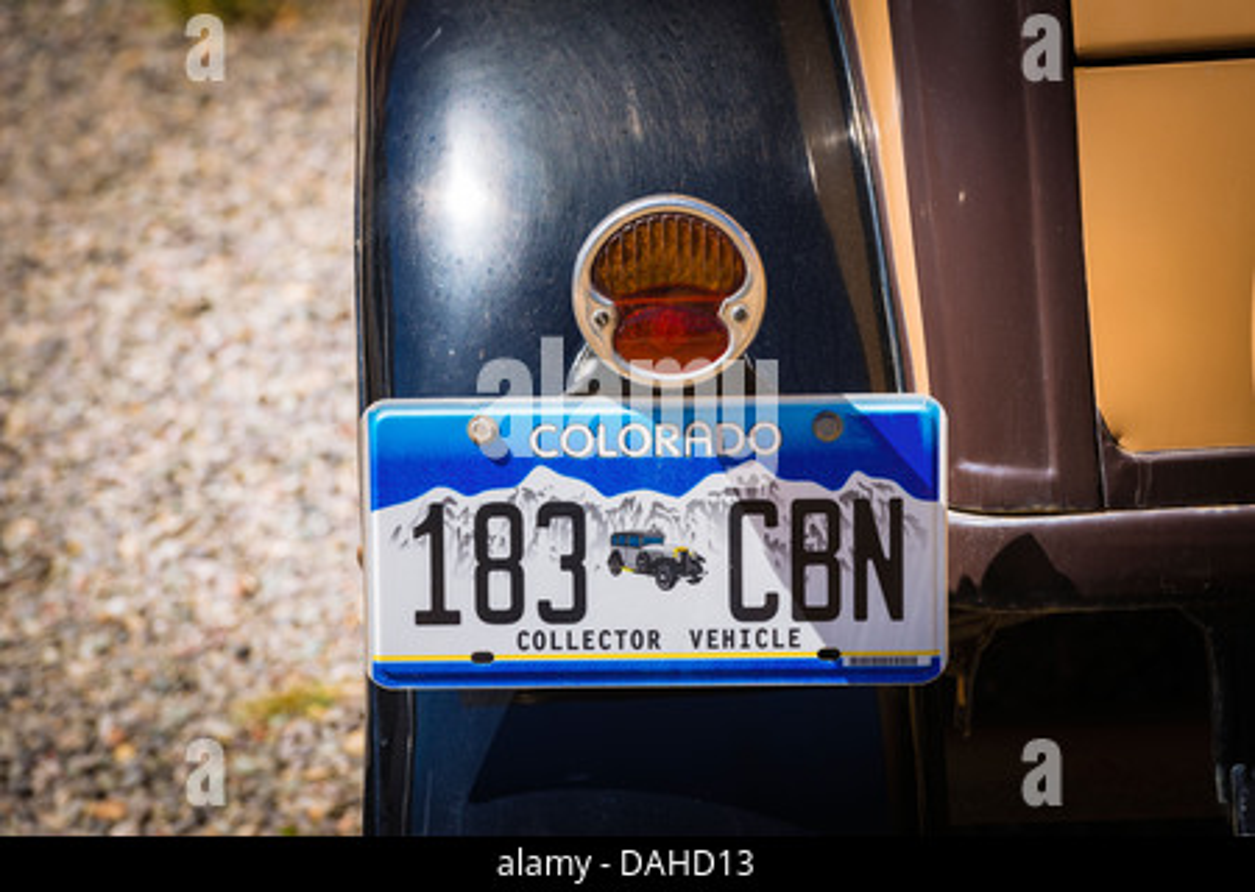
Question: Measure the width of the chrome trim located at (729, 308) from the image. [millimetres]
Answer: 102 millimetres

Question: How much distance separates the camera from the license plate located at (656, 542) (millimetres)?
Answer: 963 millimetres

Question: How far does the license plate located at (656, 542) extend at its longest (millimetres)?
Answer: 301 millimetres

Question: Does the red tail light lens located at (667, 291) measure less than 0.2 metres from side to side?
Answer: Yes

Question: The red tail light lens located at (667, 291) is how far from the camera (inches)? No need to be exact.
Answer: 38 inches

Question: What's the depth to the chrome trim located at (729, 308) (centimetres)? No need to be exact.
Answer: 98 centimetres

